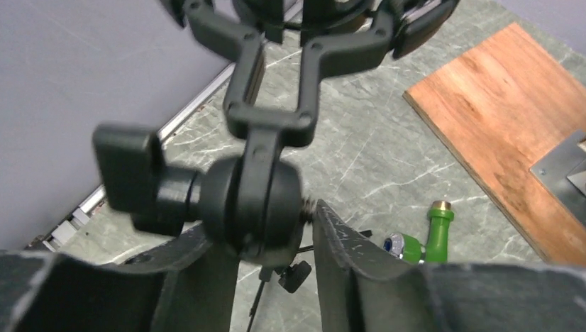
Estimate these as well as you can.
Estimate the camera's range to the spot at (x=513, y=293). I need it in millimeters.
33 mm

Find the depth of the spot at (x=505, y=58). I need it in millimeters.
432 mm

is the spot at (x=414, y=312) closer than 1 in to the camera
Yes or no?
No

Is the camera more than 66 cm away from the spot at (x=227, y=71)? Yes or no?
No

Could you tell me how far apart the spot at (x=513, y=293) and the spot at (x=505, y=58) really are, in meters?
0.514 m

